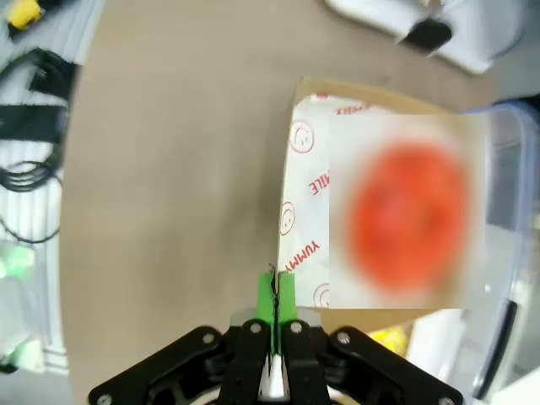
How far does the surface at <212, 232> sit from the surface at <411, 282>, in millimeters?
Roughly 208 millimeters.
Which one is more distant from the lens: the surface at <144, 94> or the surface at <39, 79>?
The surface at <39, 79>.
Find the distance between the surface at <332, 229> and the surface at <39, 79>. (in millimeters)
Roughly 500 millimeters.
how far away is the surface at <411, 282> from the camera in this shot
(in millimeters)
Roughly 170 millimeters.
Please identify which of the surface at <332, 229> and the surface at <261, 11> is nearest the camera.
The surface at <332, 229>.
